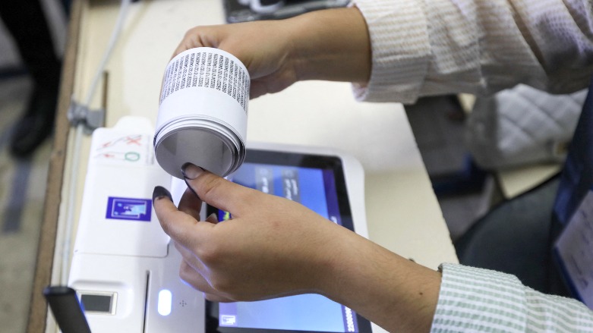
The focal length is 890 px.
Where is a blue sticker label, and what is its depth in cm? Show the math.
Pixel: (129, 208)
Endpoints: (107, 208), (151, 210)
Span in the image = √((151 - 107)² + (210 - 208)²) = 44 px
Real span ≈ 4.0 cm
Distance = focal length · real span / span in the image = 890 · 4.0 / 44 = 80.9 cm
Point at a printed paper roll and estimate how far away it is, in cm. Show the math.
Pixel: (203, 112)
Endpoints: (181, 177), (212, 48)
Span in the image = √((212 - 181)² + (177 - 48)²) = 133 px
Real span ≈ 10.5 cm
Distance = focal length · real span / span in the image = 890 · 10.5 / 133 = 70.3 cm
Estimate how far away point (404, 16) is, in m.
0.875
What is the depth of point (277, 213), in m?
0.705
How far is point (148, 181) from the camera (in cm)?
83.3
